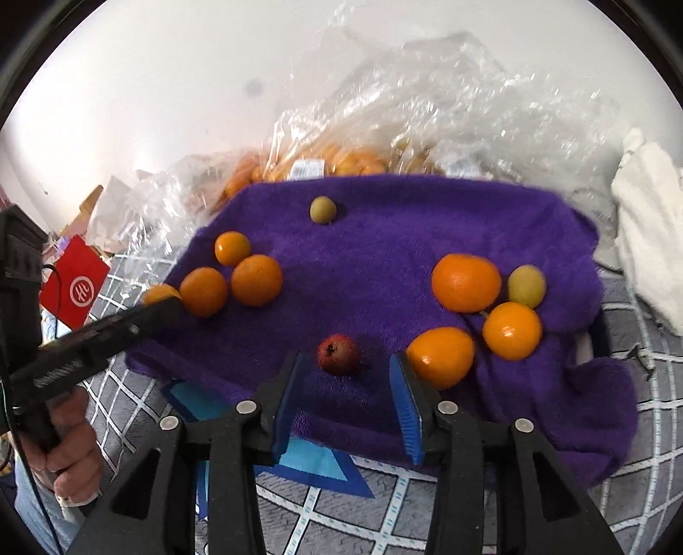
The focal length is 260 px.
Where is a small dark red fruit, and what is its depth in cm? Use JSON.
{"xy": [337, 353], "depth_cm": 13.5}
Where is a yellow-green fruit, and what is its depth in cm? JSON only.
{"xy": [525, 282], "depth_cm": 13.0}
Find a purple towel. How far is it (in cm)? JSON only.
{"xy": [357, 276], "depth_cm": 19.2}
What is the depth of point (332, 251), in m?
0.216
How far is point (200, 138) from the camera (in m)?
0.381
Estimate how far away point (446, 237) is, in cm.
19.7
